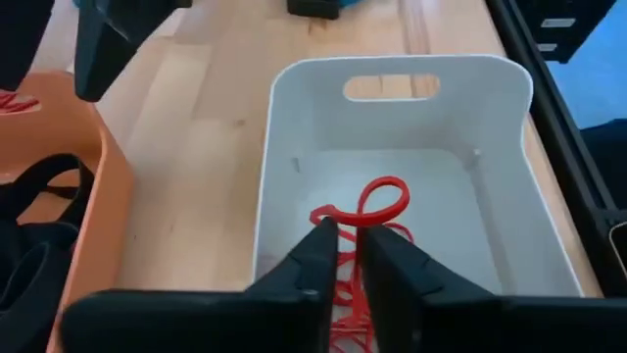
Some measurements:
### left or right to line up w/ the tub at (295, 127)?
left

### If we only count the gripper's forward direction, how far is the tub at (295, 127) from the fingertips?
about 10 cm

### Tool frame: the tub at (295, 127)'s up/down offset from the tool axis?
2 cm up

